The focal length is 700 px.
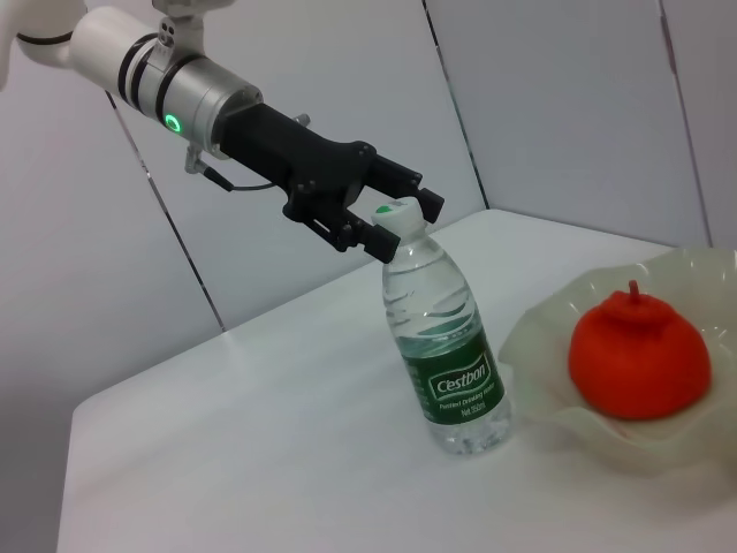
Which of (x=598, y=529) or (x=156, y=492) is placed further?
(x=156, y=492)

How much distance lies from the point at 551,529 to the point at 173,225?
62.4 cm

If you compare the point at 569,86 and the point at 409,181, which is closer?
the point at 409,181

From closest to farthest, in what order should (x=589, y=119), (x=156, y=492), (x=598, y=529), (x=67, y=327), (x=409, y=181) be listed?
(x=598, y=529), (x=409, y=181), (x=156, y=492), (x=589, y=119), (x=67, y=327)

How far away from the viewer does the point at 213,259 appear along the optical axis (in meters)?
0.893

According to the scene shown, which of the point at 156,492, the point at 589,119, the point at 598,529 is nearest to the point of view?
the point at 598,529

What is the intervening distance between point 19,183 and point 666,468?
0.726 m

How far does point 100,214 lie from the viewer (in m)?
0.835

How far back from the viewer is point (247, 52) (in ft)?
2.768

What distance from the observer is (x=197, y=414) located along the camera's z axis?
70.1 cm

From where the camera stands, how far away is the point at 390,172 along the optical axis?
467 mm

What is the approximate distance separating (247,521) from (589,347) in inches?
10.61

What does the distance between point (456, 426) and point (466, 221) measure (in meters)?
0.537

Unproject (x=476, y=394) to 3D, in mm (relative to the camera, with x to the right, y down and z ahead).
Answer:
(66, 77, 460)

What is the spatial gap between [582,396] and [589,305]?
0.077 metres

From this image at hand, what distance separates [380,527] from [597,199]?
447mm

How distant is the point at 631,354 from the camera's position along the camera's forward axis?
43.7 centimetres

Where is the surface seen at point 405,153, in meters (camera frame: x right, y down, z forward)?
(0.040, -0.169, 0.942)

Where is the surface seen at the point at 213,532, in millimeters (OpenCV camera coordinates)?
(-117, 183, 506)

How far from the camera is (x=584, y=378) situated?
0.458 metres

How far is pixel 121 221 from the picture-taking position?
84.5 cm

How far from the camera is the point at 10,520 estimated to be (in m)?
0.878

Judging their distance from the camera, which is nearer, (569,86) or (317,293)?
(569,86)
